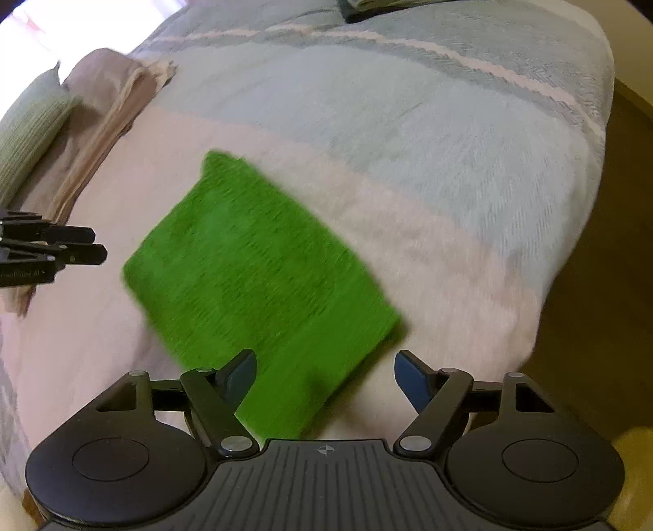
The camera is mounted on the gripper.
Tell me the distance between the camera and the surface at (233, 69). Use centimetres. Around 43.4 cm.
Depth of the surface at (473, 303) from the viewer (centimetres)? Around 24.1 cm.
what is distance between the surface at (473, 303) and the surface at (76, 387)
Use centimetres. Around 58.2 cm.
